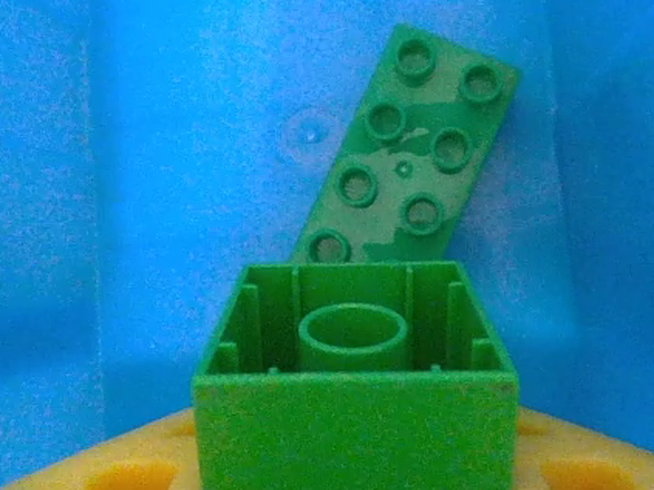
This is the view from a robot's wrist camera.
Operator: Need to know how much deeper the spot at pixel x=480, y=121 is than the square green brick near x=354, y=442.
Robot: About 7.8 cm
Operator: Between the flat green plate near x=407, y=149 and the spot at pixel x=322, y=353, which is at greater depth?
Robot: The flat green plate near x=407, y=149
